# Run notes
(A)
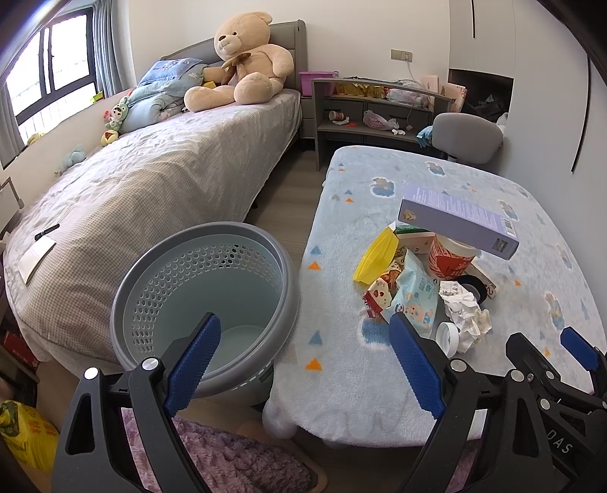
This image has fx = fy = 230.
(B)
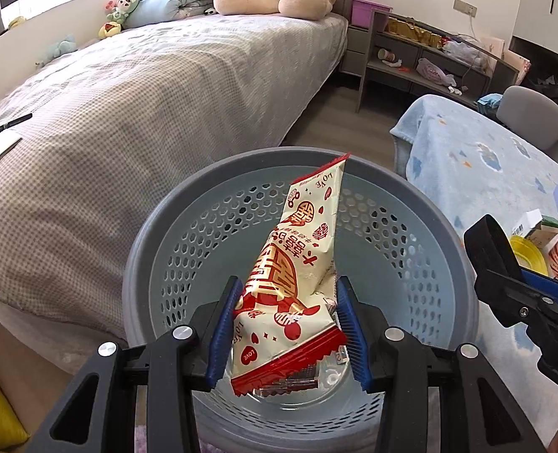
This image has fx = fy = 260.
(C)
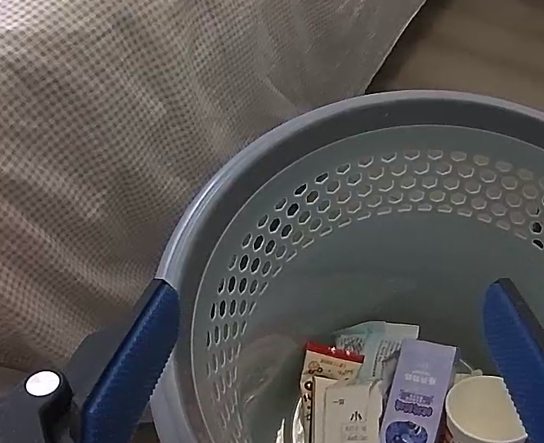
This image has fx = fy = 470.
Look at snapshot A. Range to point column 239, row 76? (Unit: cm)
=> 115 centimetres.
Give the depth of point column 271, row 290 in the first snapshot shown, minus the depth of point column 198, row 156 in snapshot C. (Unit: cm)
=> -7 centimetres.
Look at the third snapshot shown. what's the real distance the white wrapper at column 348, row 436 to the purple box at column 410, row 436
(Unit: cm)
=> 5 centimetres.
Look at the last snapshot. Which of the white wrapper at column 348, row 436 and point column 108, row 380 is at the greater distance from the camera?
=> The white wrapper at column 348, row 436.
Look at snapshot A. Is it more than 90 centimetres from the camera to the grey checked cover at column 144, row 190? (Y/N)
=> N.
